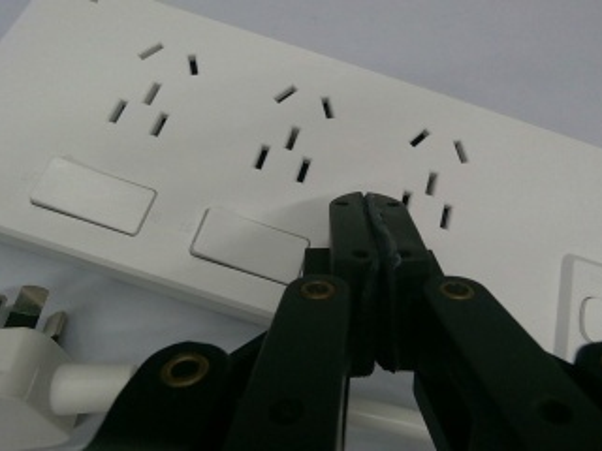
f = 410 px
Q: Which of the surface at [567, 123] or the white power strip at pixel [315, 121] is the shorter distance from the camera?
A) the white power strip at pixel [315, 121]
B) the surface at [567, 123]
A: A
Q: What distance separates the surface at [128, 156] from the camera?
A) 0.314 m
B) 0.119 m
C) 0.194 m
D) 0.074 m
A: B
Q: Looking at this photo, what's the depth of the surface at [168, 312]?
A) 0.065 m
B) 0.129 m
C) 0.033 m
D) 0.017 m
A: B
Q: Depth reading at the surface at [305, 108]?
A) 0.561 m
B) 0.268 m
C) 1.177 m
D) 0.128 m
A: D
Q: How far does the surface at [66, 94] sit from the white power strip at pixel [315, 121]?
A) 0.073 m
B) 0.048 m
C) 0.020 m
D) 0.031 m
A: A
Q: camera to the surface at [388, 380] distance pls
A) 0.174 m
B) 0.116 m
C) 0.258 m
A: B
